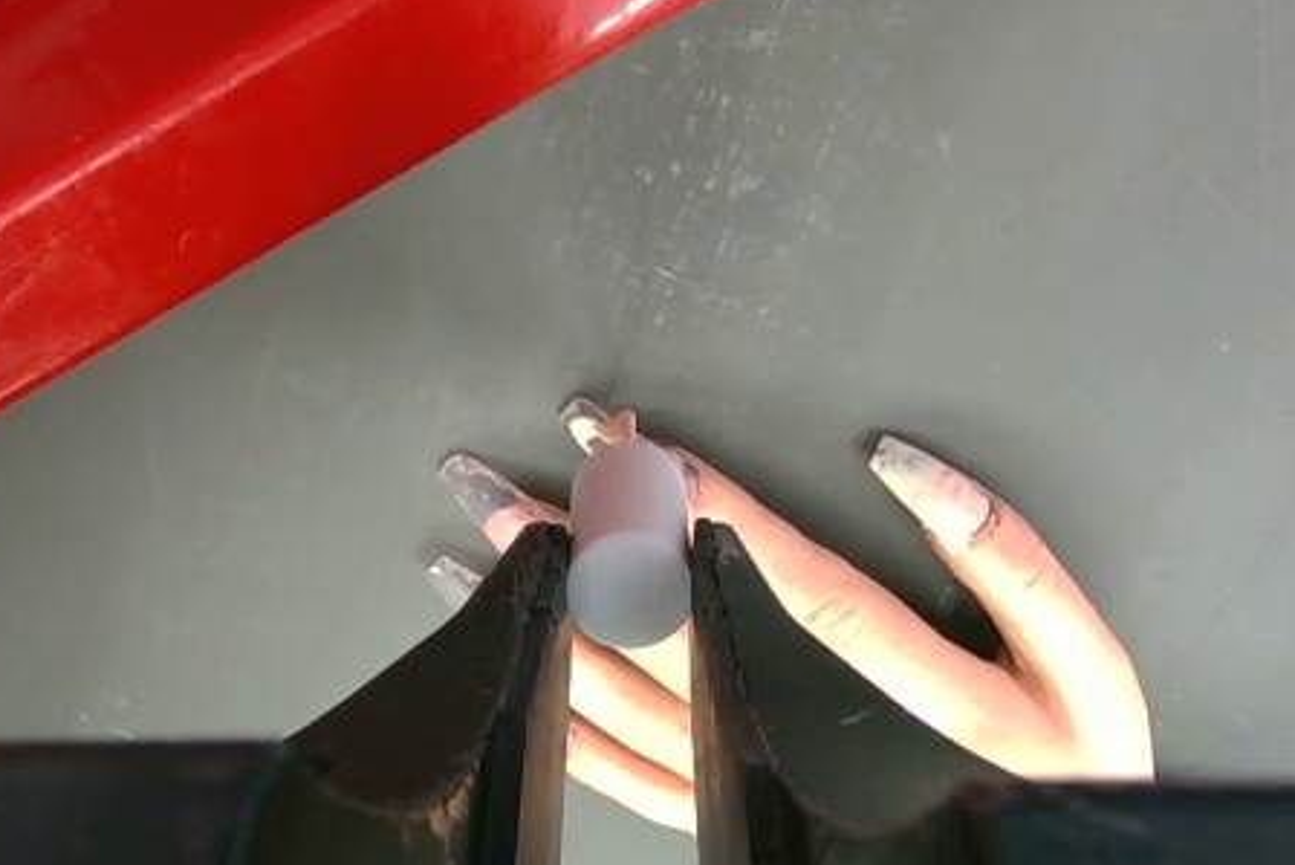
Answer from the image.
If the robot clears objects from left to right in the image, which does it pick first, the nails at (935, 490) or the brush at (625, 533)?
The brush.
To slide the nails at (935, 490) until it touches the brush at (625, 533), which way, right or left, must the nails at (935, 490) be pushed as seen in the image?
Left.
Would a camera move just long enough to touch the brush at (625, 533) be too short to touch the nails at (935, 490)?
Yes.
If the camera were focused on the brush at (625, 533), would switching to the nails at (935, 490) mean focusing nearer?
No.
